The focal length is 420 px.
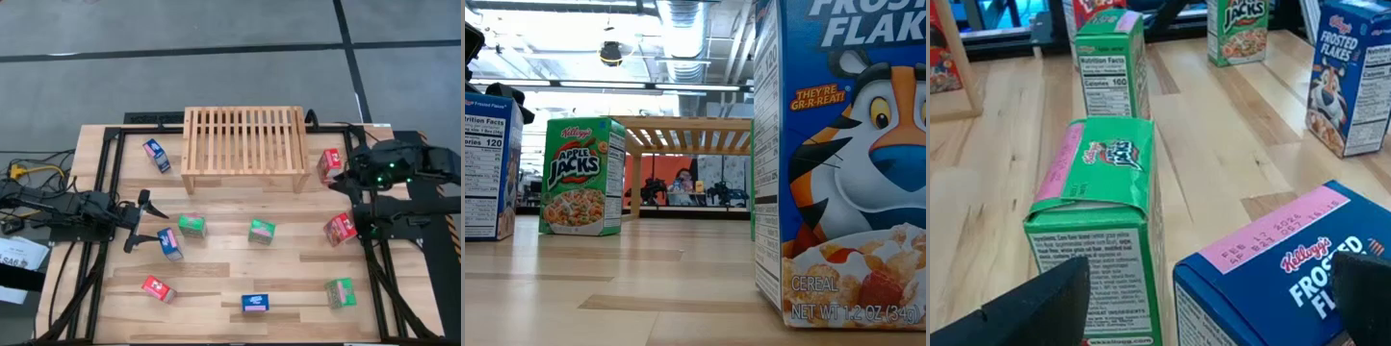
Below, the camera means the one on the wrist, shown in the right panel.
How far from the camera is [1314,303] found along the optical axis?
0.106 metres

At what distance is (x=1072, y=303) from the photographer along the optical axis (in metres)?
0.093

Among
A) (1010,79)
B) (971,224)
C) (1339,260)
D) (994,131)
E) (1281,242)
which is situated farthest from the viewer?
(1010,79)

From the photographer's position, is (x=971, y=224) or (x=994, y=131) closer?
(x=971, y=224)

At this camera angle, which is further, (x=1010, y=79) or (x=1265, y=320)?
(x=1010, y=79)

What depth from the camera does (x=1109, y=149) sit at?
17.0cm

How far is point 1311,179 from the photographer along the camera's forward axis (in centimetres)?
36.5

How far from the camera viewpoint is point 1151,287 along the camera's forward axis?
16.1cm

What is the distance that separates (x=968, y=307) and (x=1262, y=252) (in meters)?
0.221

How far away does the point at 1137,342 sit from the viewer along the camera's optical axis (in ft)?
0.590

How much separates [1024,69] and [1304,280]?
2.012 ft

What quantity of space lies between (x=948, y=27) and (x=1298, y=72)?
1.417 ft

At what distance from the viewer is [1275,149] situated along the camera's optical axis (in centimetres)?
41.2

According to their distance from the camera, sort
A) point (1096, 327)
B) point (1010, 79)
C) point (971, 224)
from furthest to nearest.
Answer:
point (1010, 79)
point (971, 224)
point (1096, 327)

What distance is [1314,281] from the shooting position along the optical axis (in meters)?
0.112

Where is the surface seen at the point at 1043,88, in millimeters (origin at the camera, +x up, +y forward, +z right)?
(113, 580, -158)

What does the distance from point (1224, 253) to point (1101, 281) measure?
58mm

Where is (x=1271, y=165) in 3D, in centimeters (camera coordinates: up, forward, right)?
(0.7, 38.9, 10.2)

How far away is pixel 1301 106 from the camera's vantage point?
0.492 metres

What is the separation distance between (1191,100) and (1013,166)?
8.97 inches

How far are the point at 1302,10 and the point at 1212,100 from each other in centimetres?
30.8

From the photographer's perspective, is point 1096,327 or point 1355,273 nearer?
point 1355,273

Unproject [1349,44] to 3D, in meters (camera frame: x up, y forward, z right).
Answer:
(0.104, 0.348, 0.155)
